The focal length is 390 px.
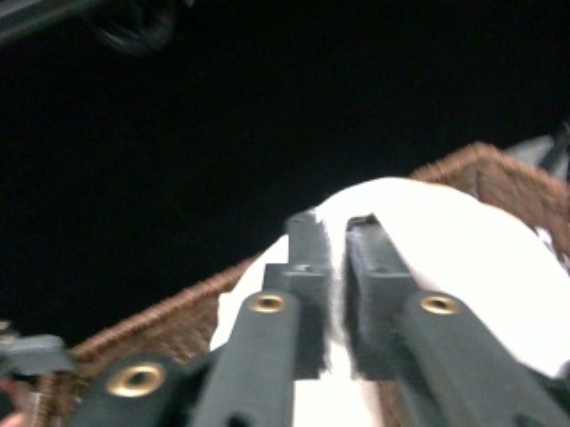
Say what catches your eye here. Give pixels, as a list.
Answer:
- cloth (465, 267)

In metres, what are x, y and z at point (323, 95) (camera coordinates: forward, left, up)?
(0.932, -0.093, 0.286)

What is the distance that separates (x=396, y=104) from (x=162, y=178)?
622 millimetres

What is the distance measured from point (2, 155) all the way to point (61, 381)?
2.198 ft

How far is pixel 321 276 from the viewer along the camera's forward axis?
0.249ft

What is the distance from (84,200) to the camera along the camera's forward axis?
0.865 m

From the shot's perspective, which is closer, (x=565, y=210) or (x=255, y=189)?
(x=565, y=210)

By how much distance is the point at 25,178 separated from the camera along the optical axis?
31.64 inches

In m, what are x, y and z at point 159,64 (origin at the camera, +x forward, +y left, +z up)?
(0.784, 0.253, 0.301)

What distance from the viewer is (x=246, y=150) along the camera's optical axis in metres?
0.935

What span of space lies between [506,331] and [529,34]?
1.242 m

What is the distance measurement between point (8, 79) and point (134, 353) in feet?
2.184

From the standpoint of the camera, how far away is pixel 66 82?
0.744 meters

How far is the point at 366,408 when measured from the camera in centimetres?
8.0

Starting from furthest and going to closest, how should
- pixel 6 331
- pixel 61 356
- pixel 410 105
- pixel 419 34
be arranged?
pixel 410 105 > pixel 419 34 > pixel 6 331 > pixel 61 356

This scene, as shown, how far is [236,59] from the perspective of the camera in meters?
0.828

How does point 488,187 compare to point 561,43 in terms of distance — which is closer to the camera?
point 488,187

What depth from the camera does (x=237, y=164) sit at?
94.7 centimetres
